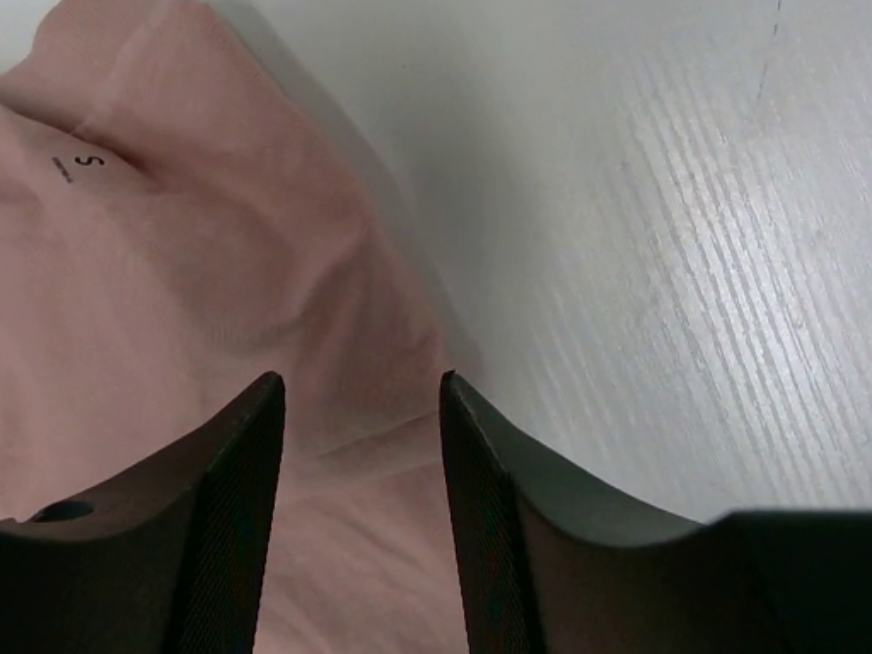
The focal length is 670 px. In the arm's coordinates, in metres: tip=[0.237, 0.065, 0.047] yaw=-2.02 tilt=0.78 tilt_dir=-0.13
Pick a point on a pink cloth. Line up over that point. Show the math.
Pink cloth: at (67, 253)
Where the gripper would land: (398, 355)
Offset right in the picture ≈ -0.094 m
Offset up in the picture ≈ 0.027 m
Picture right, in the arm's axes = (cos(yaw), sin(yaw)) = (cos(-2.02), sin(-2.02)) = (-0.434, -0.901)
Picture up, in the arm's axes = (-sin(yaw), cos(yaw)) = (0.901, -0.434)
Move = offset right × picture right + offset up × picture up = -0.094 × (-0.434, -0.901) + 0.027 × (0.901, -0.434) = (0.065, 0.073) m
New position = tip + move = (0.237, 0.065) + (0.065, 0.073) = (0.302, 0.138) m
Distance to move = √(0.065² + 0.073²) = 0.098 m
Already lined up (within 0.02 m)? 0.098 ≥ 0.02, so no
